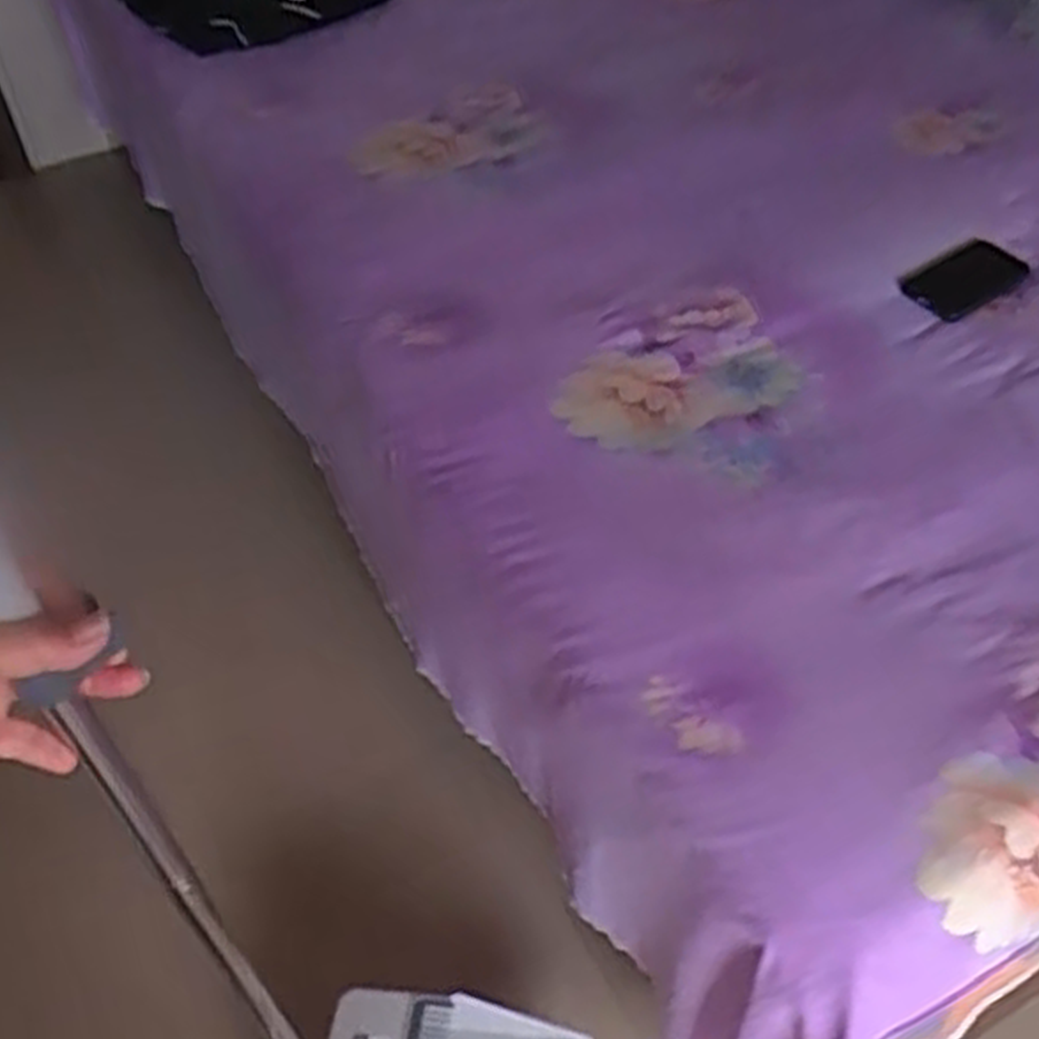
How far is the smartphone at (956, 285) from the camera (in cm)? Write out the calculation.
Edge pixels: (917, 304), (1014, 255)
True size parallel to the image plane ~ 12.6 cm
Apparent size = sqrt((1014 - 917)**2 + (304 - 255)**2) = 109 px
Focal length ~ 1120 px
Distance from the camera = focal length * true size / apparent size = 1120 * 12.6 / 109 = 129.5 cm
